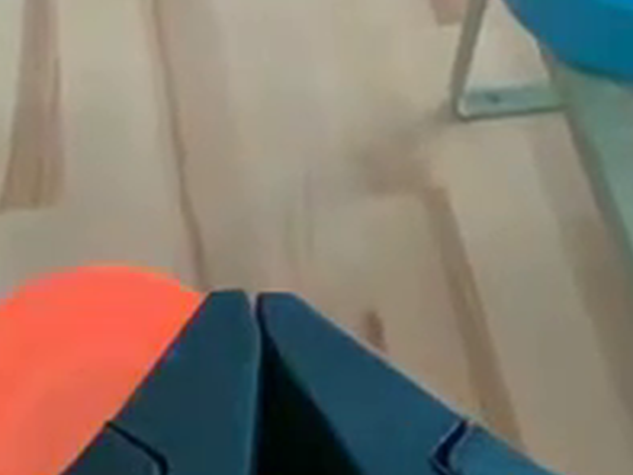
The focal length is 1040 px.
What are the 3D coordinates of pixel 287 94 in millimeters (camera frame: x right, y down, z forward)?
(-16, -73, 529)

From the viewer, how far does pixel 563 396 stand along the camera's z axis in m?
0.45

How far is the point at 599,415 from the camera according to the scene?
17.72 inches

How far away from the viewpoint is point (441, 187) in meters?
0.50

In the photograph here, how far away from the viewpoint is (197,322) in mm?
97

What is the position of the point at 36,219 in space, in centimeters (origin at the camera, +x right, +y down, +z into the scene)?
(-13.3, -0.8, 48.4)

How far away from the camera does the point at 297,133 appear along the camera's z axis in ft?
1.69

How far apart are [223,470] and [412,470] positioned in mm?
12

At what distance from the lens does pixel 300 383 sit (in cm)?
8.5

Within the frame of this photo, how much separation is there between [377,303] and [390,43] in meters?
0.15

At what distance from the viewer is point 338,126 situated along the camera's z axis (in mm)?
519

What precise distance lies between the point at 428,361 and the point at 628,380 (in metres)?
0.08

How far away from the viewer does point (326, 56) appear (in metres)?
0.54

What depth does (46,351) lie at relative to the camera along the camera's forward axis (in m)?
0.43

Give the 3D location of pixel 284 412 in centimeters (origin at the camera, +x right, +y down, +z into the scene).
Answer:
(-0.3, 1.5, 8.9)
